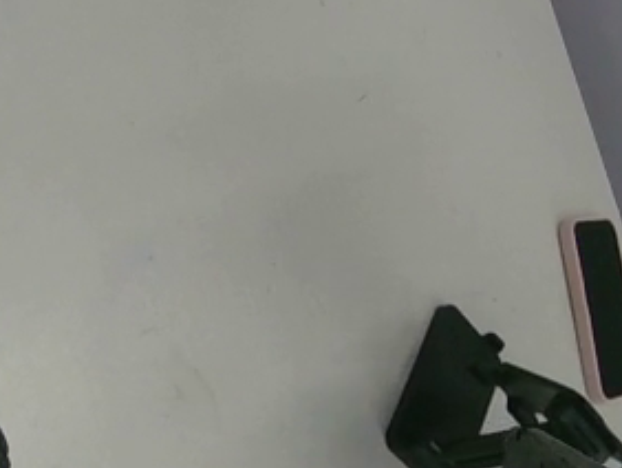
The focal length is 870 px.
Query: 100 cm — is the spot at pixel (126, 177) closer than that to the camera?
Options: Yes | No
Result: Yes
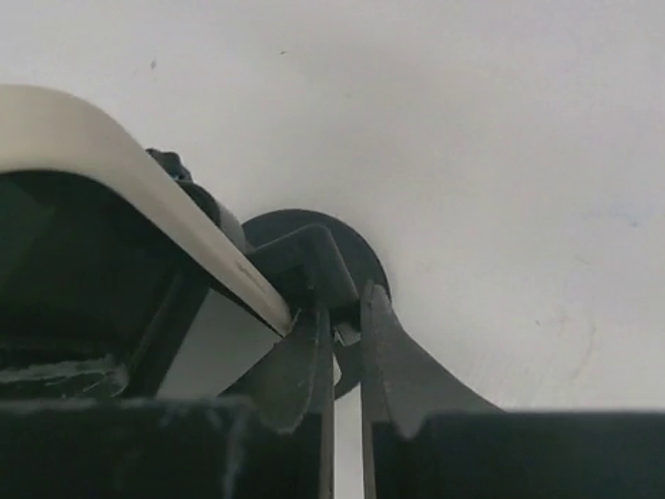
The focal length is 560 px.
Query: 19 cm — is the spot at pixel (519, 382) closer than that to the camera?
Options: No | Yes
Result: No
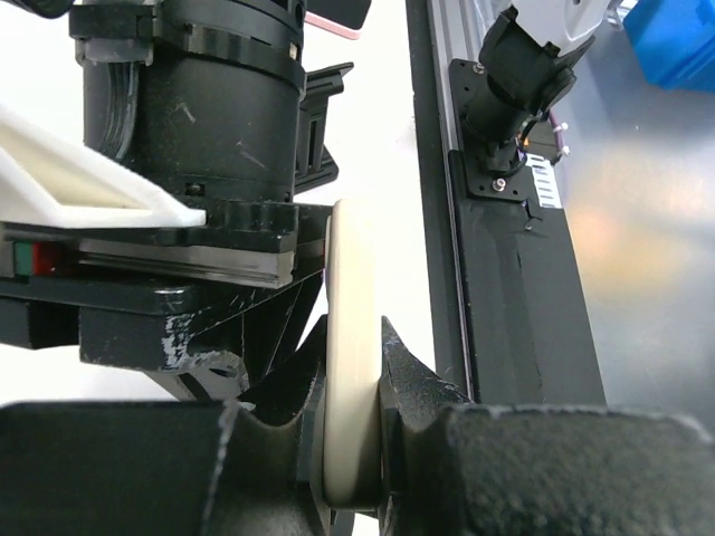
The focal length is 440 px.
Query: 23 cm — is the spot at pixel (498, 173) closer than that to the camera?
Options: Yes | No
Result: No
